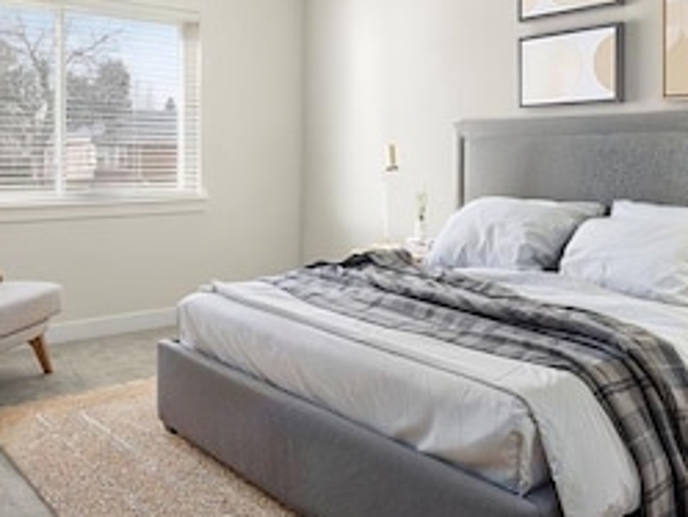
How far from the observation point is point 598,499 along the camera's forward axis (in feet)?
5.66

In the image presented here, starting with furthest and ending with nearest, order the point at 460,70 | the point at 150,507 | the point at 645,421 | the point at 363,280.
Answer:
the point at 460,70, the point at 363,280, the point at 150,507, the point at 645,421

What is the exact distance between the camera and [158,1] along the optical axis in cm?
460

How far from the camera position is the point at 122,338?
4543 millimetres

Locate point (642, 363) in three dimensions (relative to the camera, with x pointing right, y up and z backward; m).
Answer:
(0.76, -0.25, -1.97)

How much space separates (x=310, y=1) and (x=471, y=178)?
81.5 inches

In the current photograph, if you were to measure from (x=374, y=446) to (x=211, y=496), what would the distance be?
76 cm

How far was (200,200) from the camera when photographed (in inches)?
196

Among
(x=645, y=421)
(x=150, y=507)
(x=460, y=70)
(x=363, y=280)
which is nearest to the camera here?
(x=645, y=421)

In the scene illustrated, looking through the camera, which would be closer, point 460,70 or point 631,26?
point 631,26

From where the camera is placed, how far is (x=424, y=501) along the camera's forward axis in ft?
6.22

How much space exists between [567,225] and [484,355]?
145 cm

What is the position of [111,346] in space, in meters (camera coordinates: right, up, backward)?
(-1.34, -0.48, -4.34)

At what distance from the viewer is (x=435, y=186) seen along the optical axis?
4465mm

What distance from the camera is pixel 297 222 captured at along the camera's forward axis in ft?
18.1

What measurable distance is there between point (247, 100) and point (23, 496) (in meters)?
3.22

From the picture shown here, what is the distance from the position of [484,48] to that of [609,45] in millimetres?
808

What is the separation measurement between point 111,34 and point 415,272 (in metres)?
2.77

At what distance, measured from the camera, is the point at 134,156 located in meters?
4.73

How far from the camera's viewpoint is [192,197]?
16.2ft

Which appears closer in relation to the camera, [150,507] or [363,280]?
[150,507]

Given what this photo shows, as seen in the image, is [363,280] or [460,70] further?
[460,70]

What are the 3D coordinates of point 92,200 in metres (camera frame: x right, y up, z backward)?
(-1.56, 0.38, -4.56)
